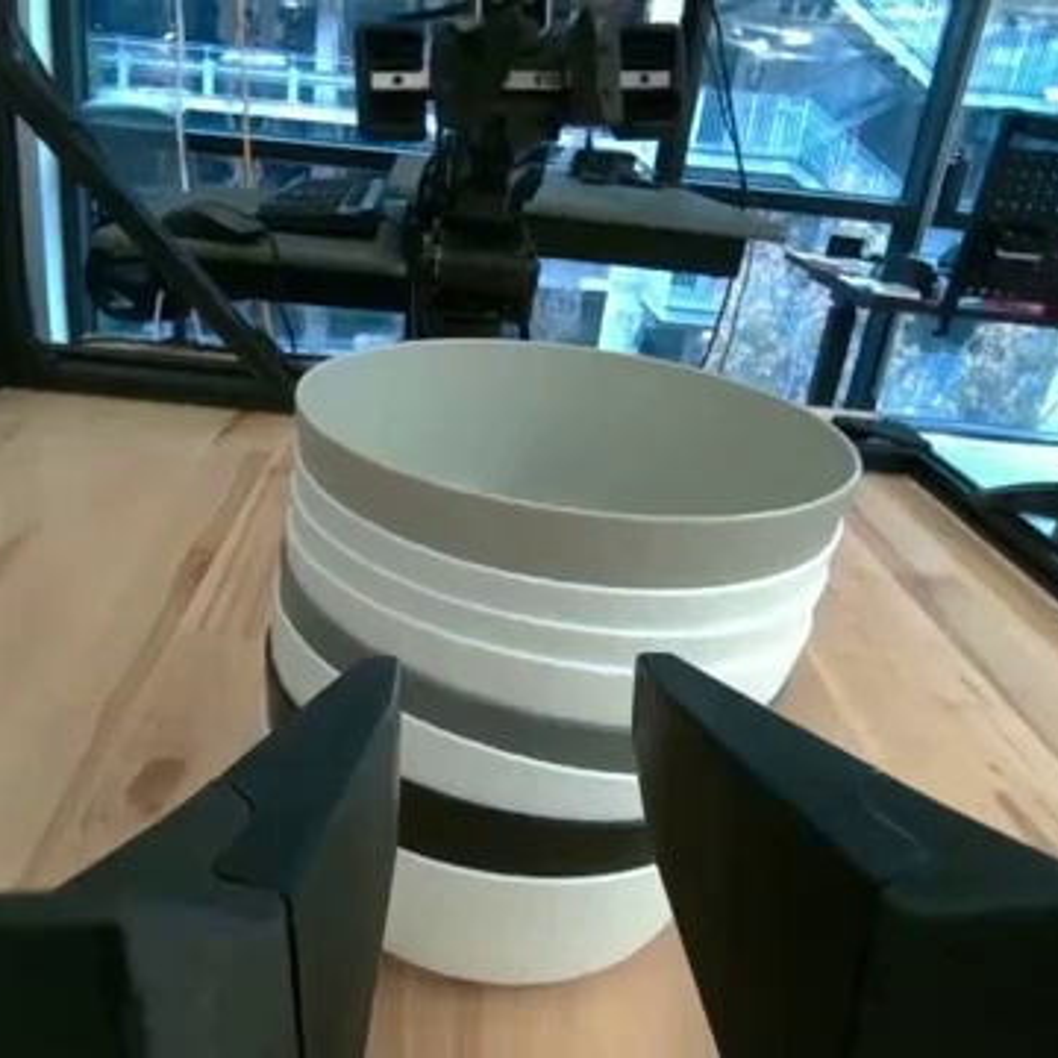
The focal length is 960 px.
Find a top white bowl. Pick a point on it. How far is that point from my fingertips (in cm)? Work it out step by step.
Where the fingertips would meet: at (528, 694), depth ≈ 10.9 cm
Top white bowl: at (574, 465), depth ≈ 33.6 cm
Ahead = object depth − fingertip depth = 33.6 − 10.9 = 22.7 cm
Right of the fingertips ≈ 3.8 cm
Down from the fingertips ≈ -4.2 cm
Straight-line distance = √(ahead² + right² + down²) = √(22.7² + 3.8² + (-4.2)²) = 23.4 cm
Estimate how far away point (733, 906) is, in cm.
7.9
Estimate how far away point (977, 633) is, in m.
0.515
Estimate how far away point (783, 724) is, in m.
0.086
